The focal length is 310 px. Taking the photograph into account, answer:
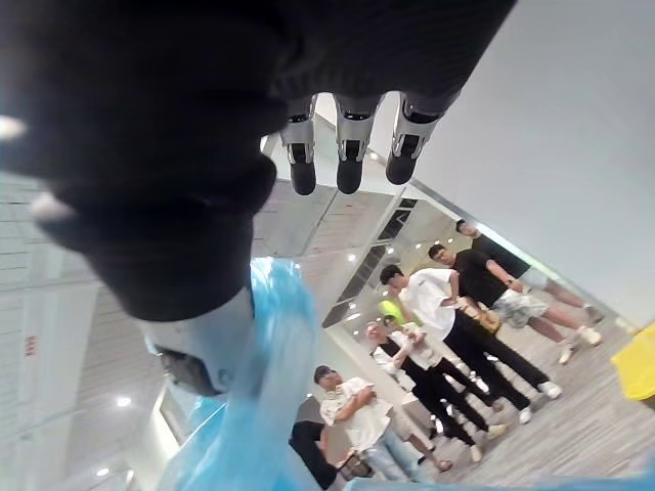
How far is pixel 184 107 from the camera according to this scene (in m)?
0.055

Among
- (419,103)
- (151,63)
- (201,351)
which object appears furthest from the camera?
(201,351)

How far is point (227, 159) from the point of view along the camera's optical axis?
0.070 m

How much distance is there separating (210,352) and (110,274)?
7.0cm

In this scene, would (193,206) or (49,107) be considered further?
(193,206)

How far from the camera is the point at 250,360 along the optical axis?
19.8 cm

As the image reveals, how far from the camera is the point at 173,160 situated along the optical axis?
0.064 m

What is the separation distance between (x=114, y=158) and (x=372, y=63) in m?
0.055

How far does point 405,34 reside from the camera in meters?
0.054

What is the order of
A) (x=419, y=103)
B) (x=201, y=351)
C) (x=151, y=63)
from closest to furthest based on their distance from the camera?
1. (x=151, y=63)
2. (x=419, y=103)
3. (x=201, y=351)

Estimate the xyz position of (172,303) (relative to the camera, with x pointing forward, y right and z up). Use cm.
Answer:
(15.2, -7.2, -2.3)

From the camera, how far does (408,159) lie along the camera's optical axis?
21.1cm

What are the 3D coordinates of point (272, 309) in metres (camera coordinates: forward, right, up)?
(0.205, -0.031, -0.035)

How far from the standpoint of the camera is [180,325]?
16.2 centimetres

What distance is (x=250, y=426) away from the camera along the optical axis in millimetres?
206

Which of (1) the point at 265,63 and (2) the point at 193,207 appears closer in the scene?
(1) the point at 265,63

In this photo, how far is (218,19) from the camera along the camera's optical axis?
0.139 feet

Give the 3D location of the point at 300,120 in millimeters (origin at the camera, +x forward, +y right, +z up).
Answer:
(188, -11, 83)

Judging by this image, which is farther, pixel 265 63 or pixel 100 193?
pixel 100 193

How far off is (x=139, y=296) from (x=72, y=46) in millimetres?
126

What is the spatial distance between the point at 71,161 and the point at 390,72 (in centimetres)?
6.6
